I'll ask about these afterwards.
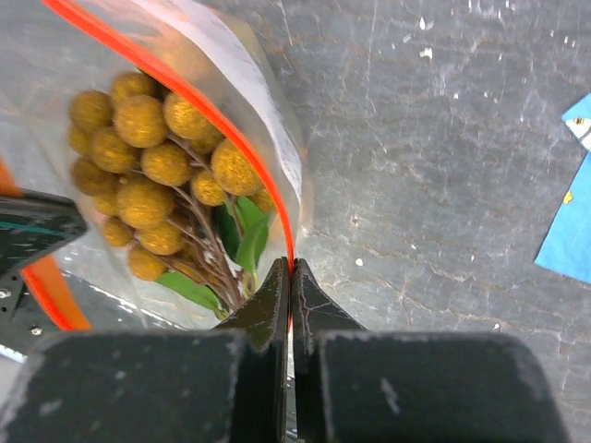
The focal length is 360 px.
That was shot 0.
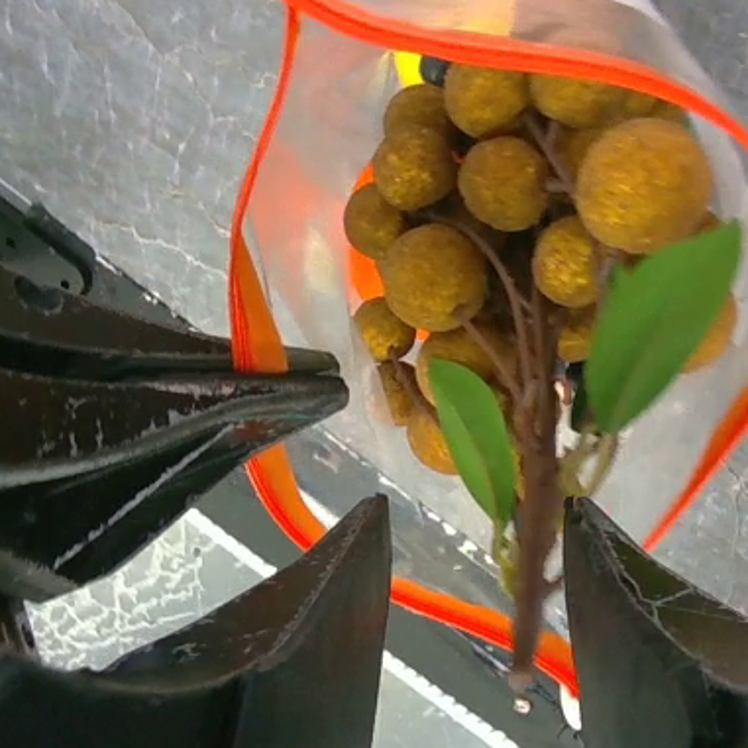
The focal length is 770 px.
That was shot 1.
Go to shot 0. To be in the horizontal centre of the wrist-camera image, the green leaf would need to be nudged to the right.
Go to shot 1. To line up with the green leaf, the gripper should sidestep right.
